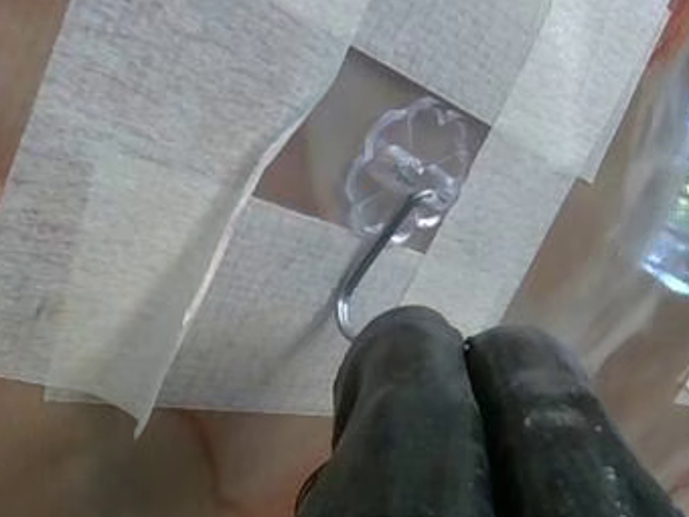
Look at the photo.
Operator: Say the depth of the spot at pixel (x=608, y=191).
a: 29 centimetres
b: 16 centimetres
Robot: b
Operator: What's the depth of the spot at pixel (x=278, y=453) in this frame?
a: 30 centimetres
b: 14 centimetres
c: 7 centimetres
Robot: b
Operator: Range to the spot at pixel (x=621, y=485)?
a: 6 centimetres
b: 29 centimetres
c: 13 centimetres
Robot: a
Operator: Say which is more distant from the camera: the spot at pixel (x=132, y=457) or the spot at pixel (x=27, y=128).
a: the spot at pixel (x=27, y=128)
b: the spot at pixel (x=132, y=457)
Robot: b
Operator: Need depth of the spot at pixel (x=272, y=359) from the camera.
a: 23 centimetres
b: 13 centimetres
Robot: b
